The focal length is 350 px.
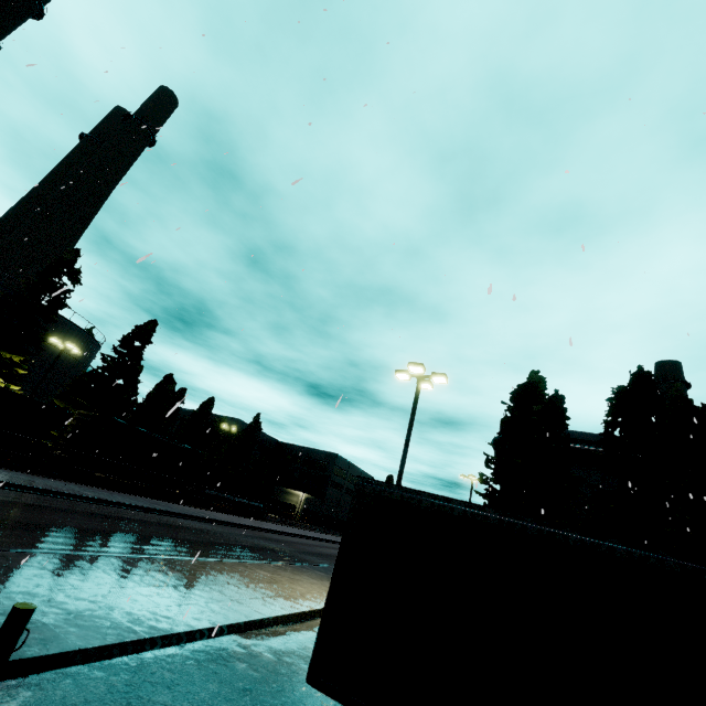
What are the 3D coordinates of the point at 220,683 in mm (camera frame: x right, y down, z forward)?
(-2290, 5692, 6082)

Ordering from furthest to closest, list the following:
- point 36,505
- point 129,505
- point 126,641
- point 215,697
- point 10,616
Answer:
1. point 129,505
2. point 36,505
3. point 126,641
4. point 215,697
5. point 10,616

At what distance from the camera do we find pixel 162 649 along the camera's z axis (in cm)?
675

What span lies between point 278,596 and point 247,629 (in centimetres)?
337

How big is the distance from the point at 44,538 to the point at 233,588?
6297 millimetres

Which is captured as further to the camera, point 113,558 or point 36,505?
point 36,505

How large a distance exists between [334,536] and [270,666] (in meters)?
55.5

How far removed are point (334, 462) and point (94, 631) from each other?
74.1m

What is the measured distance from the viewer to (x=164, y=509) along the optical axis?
26000mm

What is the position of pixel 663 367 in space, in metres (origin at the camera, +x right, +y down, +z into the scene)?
(34.53, 1.66, 39.25)

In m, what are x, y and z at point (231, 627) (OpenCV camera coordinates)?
(-2.88, 6.49, 8.35)

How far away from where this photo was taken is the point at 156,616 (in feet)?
24.6

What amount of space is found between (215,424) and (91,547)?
59451 mm

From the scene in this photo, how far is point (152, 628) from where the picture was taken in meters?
6.91

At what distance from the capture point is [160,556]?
12.3 meters

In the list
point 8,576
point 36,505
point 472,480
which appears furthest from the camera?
point 472,480

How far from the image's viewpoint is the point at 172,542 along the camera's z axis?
55.2 ft

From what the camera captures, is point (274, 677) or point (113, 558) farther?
point (113, 558)

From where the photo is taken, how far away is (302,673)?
7.37 meters

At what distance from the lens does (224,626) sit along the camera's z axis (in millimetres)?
8164

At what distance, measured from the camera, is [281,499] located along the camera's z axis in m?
69.5

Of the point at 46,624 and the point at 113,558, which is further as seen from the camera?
the point at 113,558

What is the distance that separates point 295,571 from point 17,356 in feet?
105
